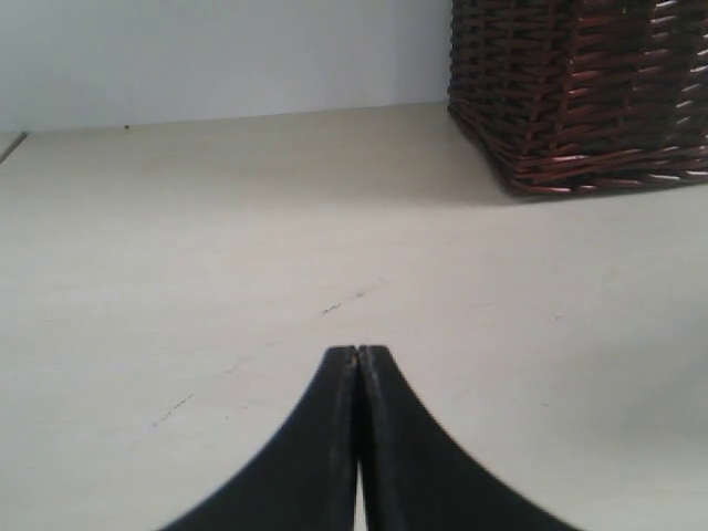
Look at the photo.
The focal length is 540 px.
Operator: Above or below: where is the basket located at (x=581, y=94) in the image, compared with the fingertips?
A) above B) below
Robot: A) above
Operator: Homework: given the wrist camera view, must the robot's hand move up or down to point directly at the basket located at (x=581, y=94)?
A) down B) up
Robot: B) up
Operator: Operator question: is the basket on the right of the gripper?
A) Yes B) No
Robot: A) Yes
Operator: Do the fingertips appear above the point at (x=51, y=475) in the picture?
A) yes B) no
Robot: A) yes
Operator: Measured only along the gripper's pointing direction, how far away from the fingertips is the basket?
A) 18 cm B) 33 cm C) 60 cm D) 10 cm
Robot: B) 33 cm
